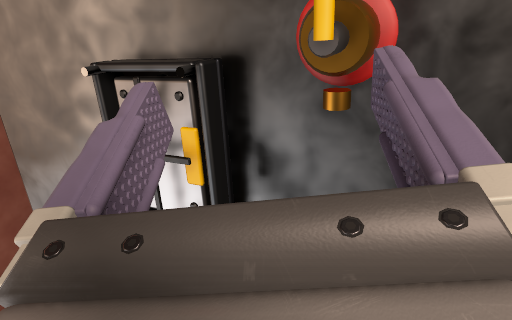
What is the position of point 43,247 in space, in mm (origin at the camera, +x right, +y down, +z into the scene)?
(-45, 19, 71)

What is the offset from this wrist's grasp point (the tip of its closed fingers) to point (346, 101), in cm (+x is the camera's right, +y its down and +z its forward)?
(8.5, -2.7, 17.3)

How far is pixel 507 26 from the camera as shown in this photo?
286 millimetres

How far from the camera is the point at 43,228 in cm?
7.5

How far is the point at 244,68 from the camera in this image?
15.85 inches

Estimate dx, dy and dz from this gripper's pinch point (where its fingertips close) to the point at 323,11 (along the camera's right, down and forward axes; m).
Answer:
(0.047, -0.081, 0.097)

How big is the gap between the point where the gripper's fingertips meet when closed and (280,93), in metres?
0.25

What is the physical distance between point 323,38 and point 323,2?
0.082ft

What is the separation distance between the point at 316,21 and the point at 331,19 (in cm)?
1.1

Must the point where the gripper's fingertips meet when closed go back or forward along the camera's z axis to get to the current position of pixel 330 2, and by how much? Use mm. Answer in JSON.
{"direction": "forward", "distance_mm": 95}

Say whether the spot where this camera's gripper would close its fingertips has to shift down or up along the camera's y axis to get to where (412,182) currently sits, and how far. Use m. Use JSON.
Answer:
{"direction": "down", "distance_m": 0.037}

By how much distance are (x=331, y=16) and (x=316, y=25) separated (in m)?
0.01

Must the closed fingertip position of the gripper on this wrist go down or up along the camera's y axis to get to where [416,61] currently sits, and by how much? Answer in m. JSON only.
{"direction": "up", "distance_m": 0.066}

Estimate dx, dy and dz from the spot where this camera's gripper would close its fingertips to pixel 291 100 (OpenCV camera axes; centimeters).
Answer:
(3.8, -4.0, 24.2)

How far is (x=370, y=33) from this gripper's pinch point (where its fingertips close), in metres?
0.18

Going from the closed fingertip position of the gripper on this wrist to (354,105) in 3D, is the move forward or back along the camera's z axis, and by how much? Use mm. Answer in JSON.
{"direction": "forward", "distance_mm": 213}

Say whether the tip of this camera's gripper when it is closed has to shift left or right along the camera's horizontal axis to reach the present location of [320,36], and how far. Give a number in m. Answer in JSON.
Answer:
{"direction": "right", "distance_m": 0.046}

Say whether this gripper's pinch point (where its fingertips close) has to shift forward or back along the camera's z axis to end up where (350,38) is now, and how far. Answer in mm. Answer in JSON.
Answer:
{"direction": "forward", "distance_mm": 136}

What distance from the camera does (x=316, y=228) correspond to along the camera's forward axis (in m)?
0.06

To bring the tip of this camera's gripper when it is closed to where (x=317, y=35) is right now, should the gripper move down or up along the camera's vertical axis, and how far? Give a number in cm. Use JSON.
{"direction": "up", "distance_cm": 6.6}
